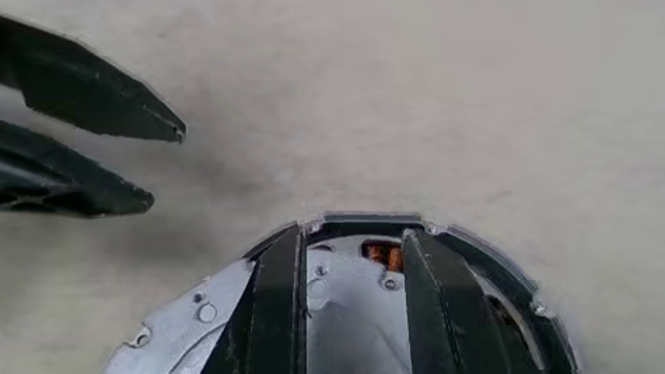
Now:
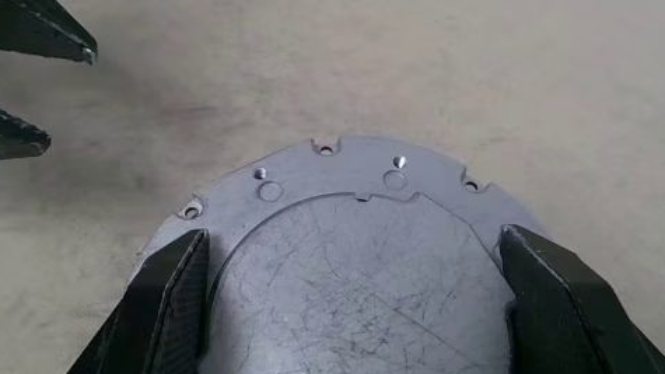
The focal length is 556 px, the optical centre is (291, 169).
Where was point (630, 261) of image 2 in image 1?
[636, 286]
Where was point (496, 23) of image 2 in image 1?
[493, 96]
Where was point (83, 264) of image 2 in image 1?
hidden
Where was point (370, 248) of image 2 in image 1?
hidden
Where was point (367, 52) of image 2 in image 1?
[385, 129]
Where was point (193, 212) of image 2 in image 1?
moved
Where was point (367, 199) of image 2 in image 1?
moved
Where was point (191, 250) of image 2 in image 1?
on the gripper
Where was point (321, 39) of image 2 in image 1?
[344, 121]
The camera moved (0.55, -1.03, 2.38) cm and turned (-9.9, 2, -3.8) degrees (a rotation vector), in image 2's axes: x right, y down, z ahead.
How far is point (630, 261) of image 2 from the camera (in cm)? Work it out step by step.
Match in image 1: (636, 286)
Lens distortion: small
Corrected for the turn = (636, 286) rotated by (9.9, -2, 3.8) degrees = (597, 208)
Shift in y = 208 - 261 = -53 px
Pixels from centre = 208 - 169 = 39 px
Depth = (focal length × move down - pixels from centre × move ahead) / shift = (556 × (-1.03) - 39 × 2.38) / (-53) = (-572.68 - 92.82) / (-53) = -665.5 / (-53) = 12.6 cm
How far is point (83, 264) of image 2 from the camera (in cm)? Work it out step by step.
Match in image 1: hidden, so can't triangulate
Estimated depth ≈ 13.0 cm
